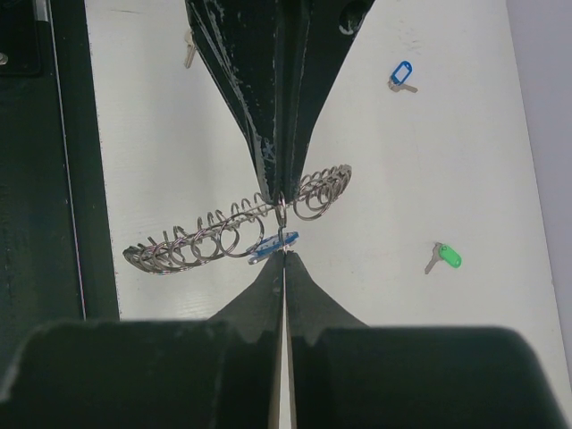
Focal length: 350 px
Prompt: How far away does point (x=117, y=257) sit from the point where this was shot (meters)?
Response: 0.395 meters

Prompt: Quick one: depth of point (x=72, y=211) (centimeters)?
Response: 38.4 centimeters

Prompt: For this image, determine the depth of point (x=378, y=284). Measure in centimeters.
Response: 50.1 centimeters

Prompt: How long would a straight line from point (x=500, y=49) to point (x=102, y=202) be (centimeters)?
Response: 70.0 centimeters

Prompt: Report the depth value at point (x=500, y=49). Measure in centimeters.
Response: 62.3 centimeters

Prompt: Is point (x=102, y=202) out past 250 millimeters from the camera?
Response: yes

